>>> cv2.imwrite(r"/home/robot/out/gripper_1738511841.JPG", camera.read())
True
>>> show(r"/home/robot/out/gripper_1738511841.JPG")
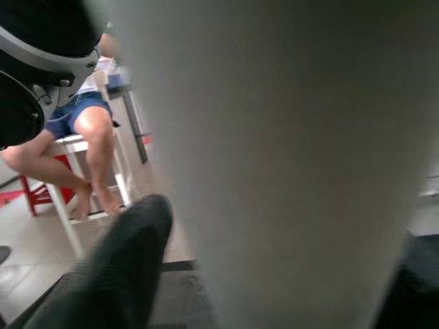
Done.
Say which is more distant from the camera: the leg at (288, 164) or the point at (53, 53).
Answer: The point at (53, 53).
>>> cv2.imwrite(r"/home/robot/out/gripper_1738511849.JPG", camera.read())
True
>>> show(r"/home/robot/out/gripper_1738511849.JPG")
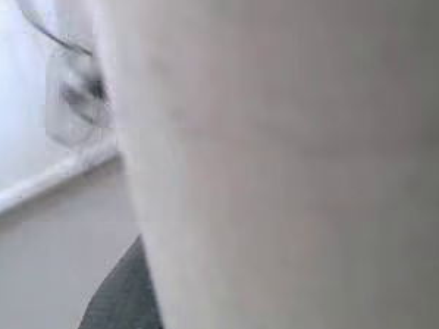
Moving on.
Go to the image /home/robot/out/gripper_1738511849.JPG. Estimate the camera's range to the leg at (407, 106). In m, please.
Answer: 0.045 m.
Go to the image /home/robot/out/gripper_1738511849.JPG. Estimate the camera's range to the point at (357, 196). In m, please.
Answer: 0.050 m.
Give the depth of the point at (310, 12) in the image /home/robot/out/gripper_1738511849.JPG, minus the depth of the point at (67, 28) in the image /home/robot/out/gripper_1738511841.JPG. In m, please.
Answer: -0.120 m.
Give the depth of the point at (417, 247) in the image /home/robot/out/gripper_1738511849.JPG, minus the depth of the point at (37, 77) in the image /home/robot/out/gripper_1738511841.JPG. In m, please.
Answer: -0.111 m.
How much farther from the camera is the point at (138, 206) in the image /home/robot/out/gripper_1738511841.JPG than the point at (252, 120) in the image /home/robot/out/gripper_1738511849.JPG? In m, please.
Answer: 0.029 m.
